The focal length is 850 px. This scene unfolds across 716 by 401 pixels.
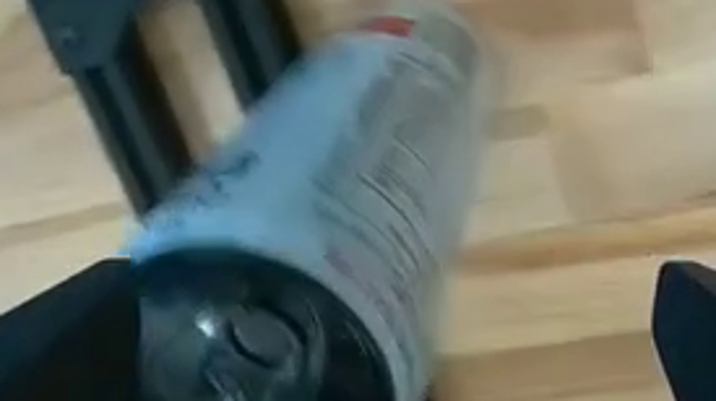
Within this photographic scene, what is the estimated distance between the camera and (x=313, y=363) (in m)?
0.129

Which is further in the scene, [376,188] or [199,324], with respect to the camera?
[376,188]

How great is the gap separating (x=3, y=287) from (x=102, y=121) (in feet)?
0.390

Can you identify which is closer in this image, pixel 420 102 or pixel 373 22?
pixel 420 102

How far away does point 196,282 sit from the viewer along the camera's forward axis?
12.6 centimetres

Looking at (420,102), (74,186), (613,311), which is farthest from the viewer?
(74,186)

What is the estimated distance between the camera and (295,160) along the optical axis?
0.148m

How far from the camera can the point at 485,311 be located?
0.305 meters

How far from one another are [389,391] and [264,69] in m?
0.155

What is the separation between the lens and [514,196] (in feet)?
0.928

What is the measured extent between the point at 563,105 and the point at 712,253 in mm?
68

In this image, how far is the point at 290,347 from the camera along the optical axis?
0.129 meters

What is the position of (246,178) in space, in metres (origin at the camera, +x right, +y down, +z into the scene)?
(-0.019, -0.004, 0.141)

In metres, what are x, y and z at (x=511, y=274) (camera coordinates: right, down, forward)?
(0.053, 0.025, 0.296)

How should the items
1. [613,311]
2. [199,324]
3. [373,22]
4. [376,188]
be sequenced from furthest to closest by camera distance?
1. [613,311]
2. [373,22]
3. [376,188]
4. [199,324]

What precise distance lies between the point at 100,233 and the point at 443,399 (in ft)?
0.488

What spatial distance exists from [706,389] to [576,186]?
184 mm

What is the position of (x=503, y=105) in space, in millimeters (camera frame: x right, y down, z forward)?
(46, -31, 270)

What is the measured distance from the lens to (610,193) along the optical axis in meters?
0.274

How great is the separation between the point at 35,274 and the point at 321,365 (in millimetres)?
258

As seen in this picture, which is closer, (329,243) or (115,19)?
(329,243)

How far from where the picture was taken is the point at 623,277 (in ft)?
0.940

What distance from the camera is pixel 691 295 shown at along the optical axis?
0.100 meters
